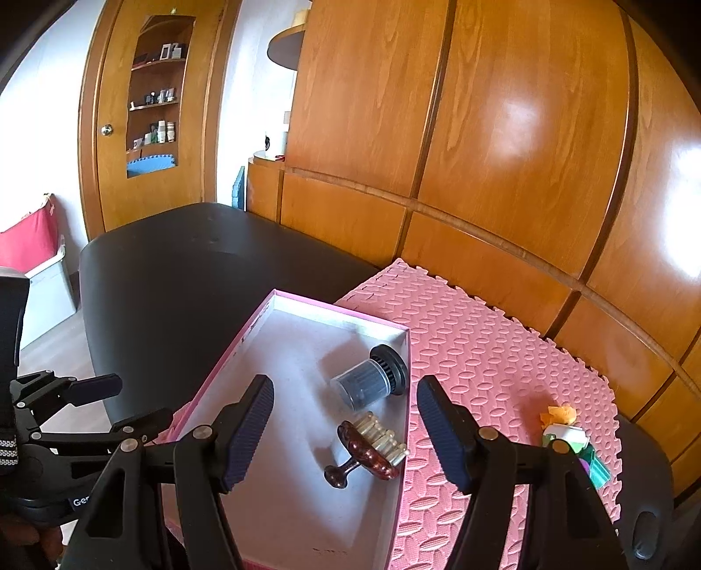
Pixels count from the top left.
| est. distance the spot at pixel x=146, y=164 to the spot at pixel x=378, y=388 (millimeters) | 2274 |
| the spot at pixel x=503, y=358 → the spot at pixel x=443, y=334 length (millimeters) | 109 |
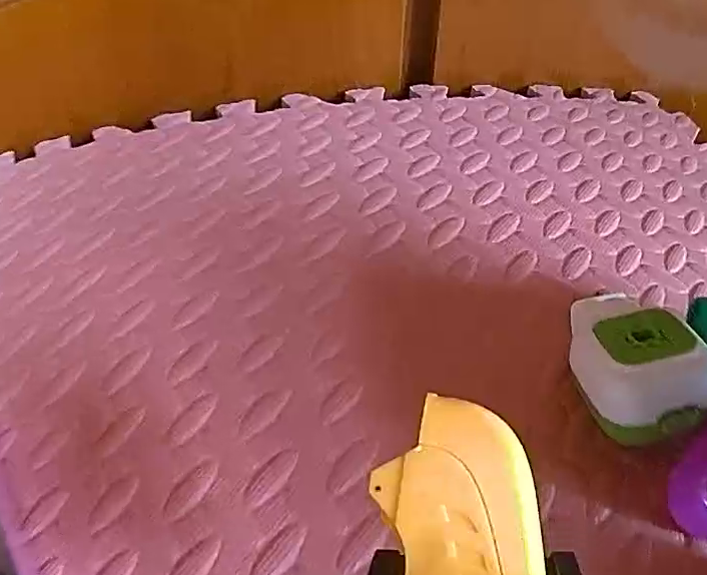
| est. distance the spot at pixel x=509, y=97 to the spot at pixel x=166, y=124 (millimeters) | 242 |
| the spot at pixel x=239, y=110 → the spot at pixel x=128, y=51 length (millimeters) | 92 |
